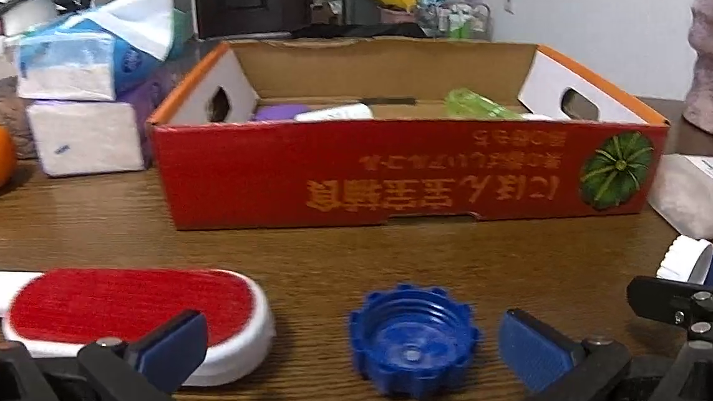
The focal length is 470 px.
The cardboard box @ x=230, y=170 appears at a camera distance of 25.4 cm.
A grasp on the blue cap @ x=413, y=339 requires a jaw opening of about 5.0 cm.
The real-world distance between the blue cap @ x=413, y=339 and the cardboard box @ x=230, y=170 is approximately 13.6 cm.
